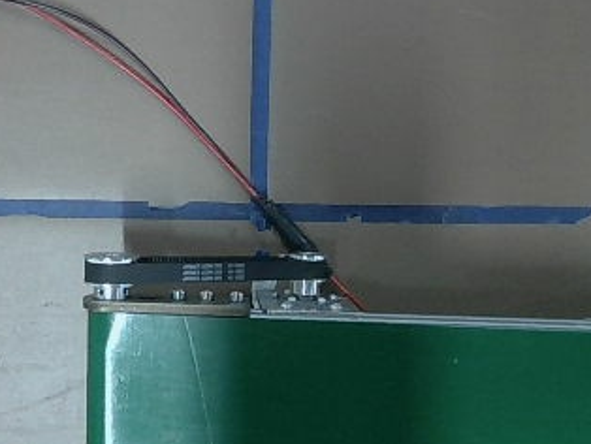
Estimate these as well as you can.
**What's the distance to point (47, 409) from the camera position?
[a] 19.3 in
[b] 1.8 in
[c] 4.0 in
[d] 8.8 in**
[a]

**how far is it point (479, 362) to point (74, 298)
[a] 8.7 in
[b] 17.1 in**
[a]

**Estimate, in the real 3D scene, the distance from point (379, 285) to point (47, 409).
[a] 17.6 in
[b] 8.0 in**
[b]

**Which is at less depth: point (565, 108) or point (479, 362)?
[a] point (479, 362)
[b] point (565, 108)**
[a]

